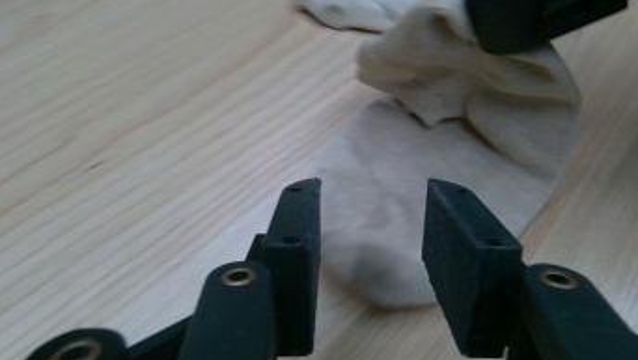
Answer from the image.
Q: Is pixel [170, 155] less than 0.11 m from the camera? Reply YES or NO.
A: NO
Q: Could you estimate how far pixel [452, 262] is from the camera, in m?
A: Looks like 0.082 m.
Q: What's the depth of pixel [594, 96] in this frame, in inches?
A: Around 7.8 in.
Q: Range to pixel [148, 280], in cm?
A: I'd say 14.0 cm.
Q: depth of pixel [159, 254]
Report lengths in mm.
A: Approximately 146 mm.
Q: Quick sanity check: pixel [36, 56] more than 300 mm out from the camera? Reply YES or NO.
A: NO
